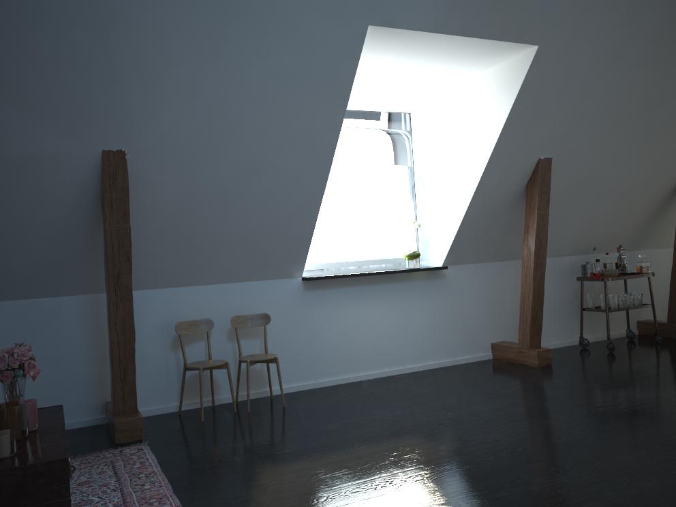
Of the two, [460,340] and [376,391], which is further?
[460,340]

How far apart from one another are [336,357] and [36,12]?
3.40m

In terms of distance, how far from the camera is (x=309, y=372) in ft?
16.9

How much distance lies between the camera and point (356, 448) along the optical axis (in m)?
3.51

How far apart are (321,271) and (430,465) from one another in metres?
2.53

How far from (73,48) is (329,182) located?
732 inches

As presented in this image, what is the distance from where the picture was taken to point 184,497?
294cm

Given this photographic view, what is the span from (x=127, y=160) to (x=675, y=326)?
578cm

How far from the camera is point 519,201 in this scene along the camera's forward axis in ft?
18.3

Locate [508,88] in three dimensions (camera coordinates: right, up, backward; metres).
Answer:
(1.35, 1.31, -4.81)

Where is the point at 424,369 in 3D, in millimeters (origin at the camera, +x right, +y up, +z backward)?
(803, -1083, -5634)

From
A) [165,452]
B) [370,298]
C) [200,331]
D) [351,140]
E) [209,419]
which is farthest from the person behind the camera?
[351,140]

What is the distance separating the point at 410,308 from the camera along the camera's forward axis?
5.60 metres

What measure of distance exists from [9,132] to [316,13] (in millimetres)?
1925

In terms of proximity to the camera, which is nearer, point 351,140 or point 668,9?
point 668,9

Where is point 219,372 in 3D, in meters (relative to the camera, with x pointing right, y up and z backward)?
(-0.94, -0.95, -4.81)

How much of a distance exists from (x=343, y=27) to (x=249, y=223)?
1.58 metres

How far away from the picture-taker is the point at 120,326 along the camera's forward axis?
3.92m

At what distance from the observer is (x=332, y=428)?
395 centimetres

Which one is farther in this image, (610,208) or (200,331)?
(610,208)

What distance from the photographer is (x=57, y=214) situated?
12.8 feet

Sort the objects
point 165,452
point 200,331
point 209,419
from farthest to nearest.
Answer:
1. point 200,331
2. point 209,419
3. point 165,452

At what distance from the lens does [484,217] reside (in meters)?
5.52
